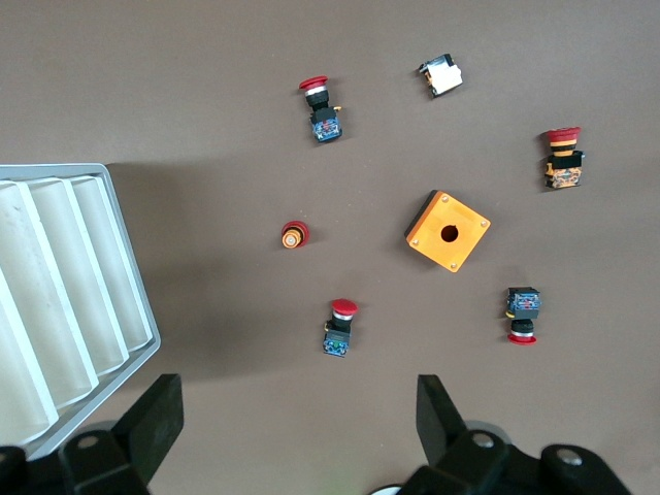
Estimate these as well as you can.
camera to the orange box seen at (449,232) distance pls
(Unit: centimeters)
~50.6 cm.
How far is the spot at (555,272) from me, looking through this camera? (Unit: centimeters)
~56.5 cm.
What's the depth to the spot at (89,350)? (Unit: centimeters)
~49.0 cm.
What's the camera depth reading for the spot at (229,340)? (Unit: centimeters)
~61.6 cm.
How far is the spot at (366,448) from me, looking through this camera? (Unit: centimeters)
~64.8 cm.
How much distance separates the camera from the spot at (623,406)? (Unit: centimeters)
~60.7 cm.
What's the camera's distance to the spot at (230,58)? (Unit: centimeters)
~52.0 cm.
